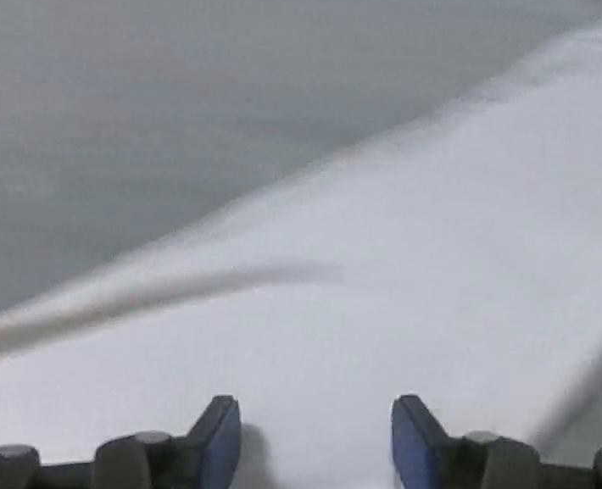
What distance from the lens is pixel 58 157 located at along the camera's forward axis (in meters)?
0.262

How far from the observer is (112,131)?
0.275 meters

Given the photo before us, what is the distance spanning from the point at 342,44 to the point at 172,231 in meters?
0.166

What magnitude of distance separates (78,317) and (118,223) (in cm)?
5.1

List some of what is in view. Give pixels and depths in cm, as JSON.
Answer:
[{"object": "grey bed", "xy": [83, 44], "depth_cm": 34.1}, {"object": "white garment", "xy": [405, 256], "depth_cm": 21.6}]

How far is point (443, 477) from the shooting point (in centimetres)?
9.9

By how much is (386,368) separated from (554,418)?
0.172ft

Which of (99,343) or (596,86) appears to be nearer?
(99,343)

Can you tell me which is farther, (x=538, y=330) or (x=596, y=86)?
(x=596, y=86)

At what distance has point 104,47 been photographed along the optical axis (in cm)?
33.9

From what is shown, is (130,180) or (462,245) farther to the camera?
(130,180)

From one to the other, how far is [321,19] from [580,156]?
0.584 feet

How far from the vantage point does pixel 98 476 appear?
0.279 feet

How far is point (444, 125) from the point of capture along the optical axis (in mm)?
274

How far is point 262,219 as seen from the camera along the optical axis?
0.748 feet

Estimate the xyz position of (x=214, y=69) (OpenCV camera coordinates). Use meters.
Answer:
(-0.044, -0.089, 0.315)

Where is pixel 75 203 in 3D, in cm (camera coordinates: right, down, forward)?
(-8.9, -1.6, 23.9)

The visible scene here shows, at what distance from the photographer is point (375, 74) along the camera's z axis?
0.312 m
